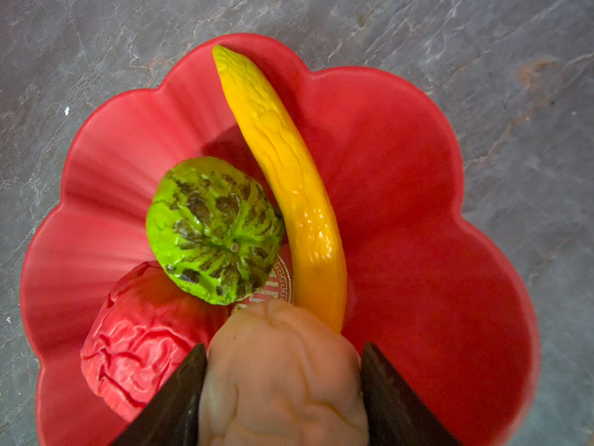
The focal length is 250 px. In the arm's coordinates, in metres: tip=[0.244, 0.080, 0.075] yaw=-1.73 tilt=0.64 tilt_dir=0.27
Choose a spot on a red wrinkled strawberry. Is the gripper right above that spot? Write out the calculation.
Red wrinkled strawberry: pixel (137, 339)
Spot straight below the gripper: (278, 360)
Offset right in the picture ≈ -0.067 m
Offset up in the picture ≈ 0.001 m
Picture right, in the arm's axes = (cos(yaw), sin(yaw)) = (cos(-1.73), sin(-1.73)) = (-0.159, -0.987)
Picture up, in the arm's axes = (-sin(yaw), cos(yaw)) = (0.987, -0.159)
Move = offset right * picture right + offset up * picture up = -0.067 * (-0.159, -0.987) + 0.001 * (0.987, -0.159) = (0.012, 0.066) m
New position = tip + move = (0.244, 0.080) + (0.012, 0.066) = (0.256, 0.146) m
Distance to move = sqrt(0.012^2 + 0.066^2) = 0.067 m
Lined up (within 0.02 m)? 0.067 >= 0.02, so no
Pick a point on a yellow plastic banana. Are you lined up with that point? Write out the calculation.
Yellow plastic banana: pixel (291, 173)
Spot straight below the gripper: (278, 360)
Offset right in the picture ≈ 0.002 m
Offset up in the picture ≈ 0.072 m
Picture right, in the arm's axes = (cos(yaw), sin(yaw)) = (cos(-1.73), sin(-1.73)) = (-0.159, -0.987)
Picture up, in the arm's axes = (-sin(yaw), cos(yaw)) = (0.987, -0.159)
Move = offset right * picture right + offset up * picture up = 0.002 * (-0.159, -0.987) + 0.072 * (0.987, -0.159) = (0.071, -0.013) m
New position = tip + move = (0.244, 0.080) + (0.071, -0.013) = (0.315, 0.067) m
Distance to move = sqrt(0.071^2 + (-0.013)^2) = 0.072 m
Lined up (within 0.02 m)? 0.072 >= 0.02, so no
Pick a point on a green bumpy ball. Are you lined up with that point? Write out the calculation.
Green bumpy ball: pixel (214, 231)
Spot straight below the gripper: (278, 360)
Offset right in the picture ≈ -0.027 m
Offset up in the picture ≈ 0.046 m
Picture right, in the arm's axes = (cos(yaw), sin(yaw)) = (cos(-1.73), sin(-1.73)) = (-0.159, -0.987)
Picture up, in the arm's axes = (-sin(yaw), cos(yaw)) = (0.987, -0.159)
Move = offset right * picture right + offset up * picture up = -0.027 * (-0.159, -0.987) + 0.046 * (0.987, -0.159) = (0.050, 0.019) m
New position = tip + move = (0.244, 0.080) + (0.050, 0.019) = (0.294, 0.099) m
Distance to move = sqrt(0.050^2 + 0.019^2) = 0.053 m
Lined up (within 0.02 m)? 0.053 >= 0.02, so no
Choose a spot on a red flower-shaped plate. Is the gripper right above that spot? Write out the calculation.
Red flower-shaped plate: pixel (410, 184)
Spot straight below the gripper: (278, 360)
Offset right in the picture ≈ 0.055 m
Offset up in the picture ≈ 0.067 m
Picture right, in the arm's axes = (cos(yaw), sin(yaw)) = (cos(-1.73), sin(-1.73)) = (-0.159, -0.987)
Picture up, in the arm's axes = (-sin(yaw), cos(yaw)) = (0.987, -0.159)
Move = offset right * picture right + offset up * picture up = 0.055 * (-0.159, -0.987) + 0.067 * (0.987, -0.159) = (0.057, -0.065) m
New position = tip + move = (0.244, 0.080) + (0.057, -0.065) = (0.301, 0.015) m
Distance to move = sqrt(0.057^2 + (-0.065)^2) = 0.086 m
Lined up (within 0.02 m)? 0.086 >= 0.02, so no
